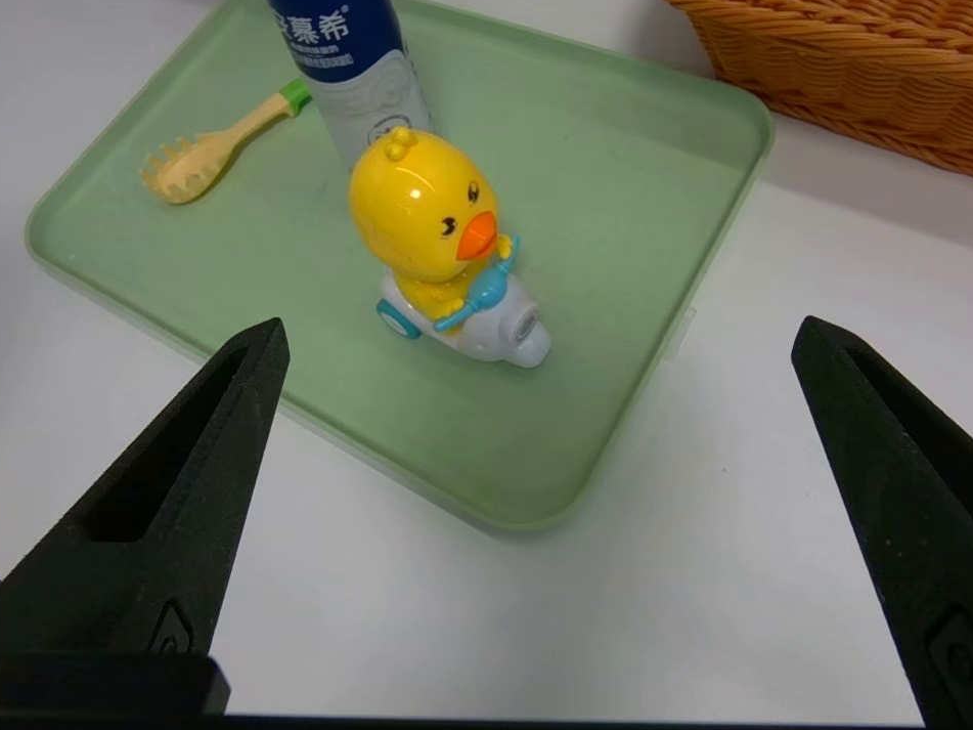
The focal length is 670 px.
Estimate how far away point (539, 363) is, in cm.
32.1
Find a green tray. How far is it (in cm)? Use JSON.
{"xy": [619, 144], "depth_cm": 36.7}
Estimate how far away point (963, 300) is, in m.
0.303
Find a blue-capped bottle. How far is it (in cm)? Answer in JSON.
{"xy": [341, 34], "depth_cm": 26.1}
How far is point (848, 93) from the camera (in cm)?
31.6
